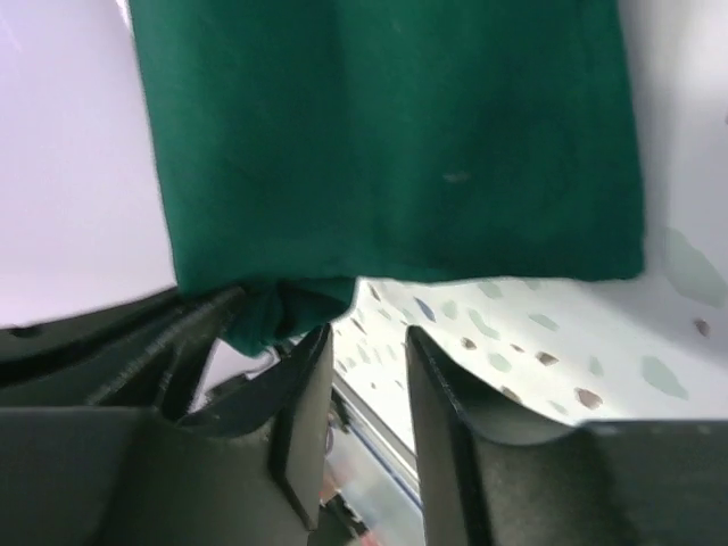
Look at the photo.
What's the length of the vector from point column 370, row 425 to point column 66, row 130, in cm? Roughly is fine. 54 centimetres
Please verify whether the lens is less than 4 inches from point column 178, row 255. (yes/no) No
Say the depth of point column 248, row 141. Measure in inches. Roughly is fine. 6 inches
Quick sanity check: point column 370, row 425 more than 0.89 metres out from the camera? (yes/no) No
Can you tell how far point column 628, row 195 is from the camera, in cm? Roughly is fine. 11 centimetres
